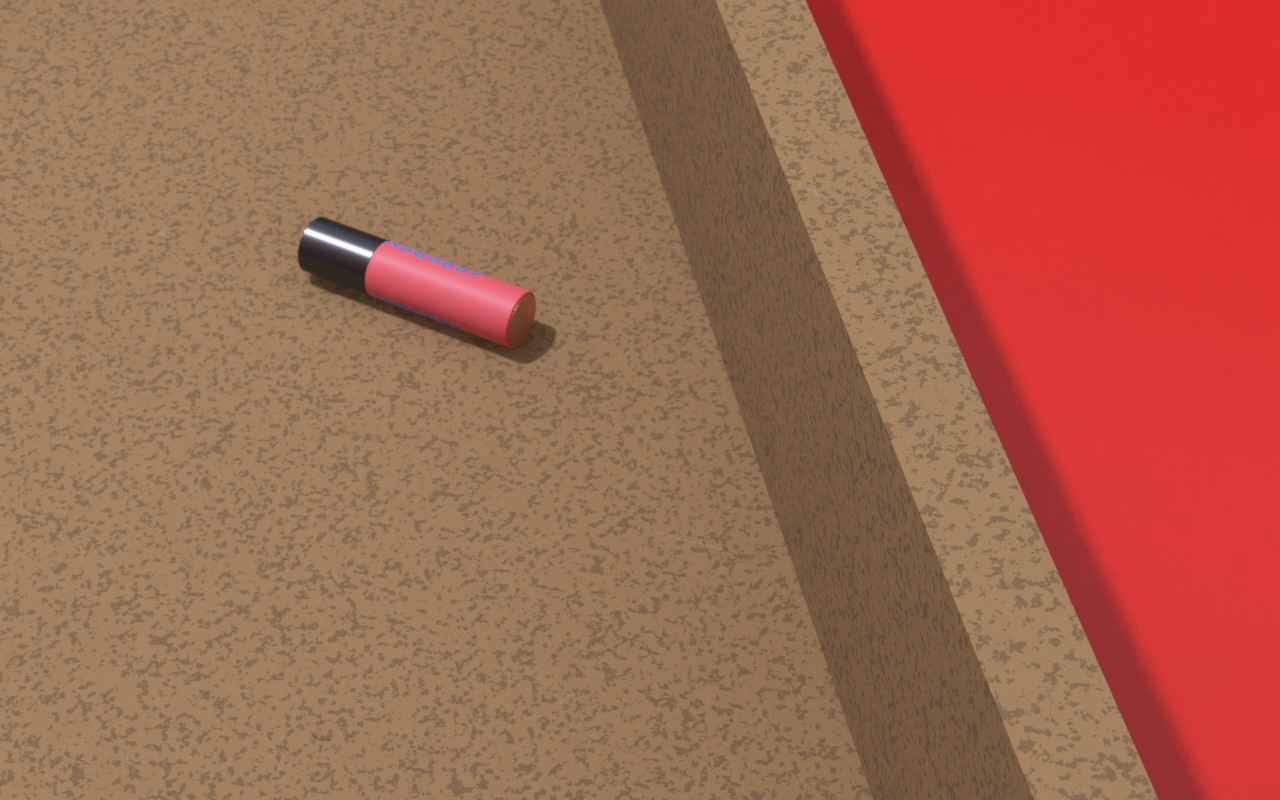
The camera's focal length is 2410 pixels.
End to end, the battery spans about 1.8 inches.
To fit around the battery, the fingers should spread 0.4 inches.
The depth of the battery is 16.7 inches.
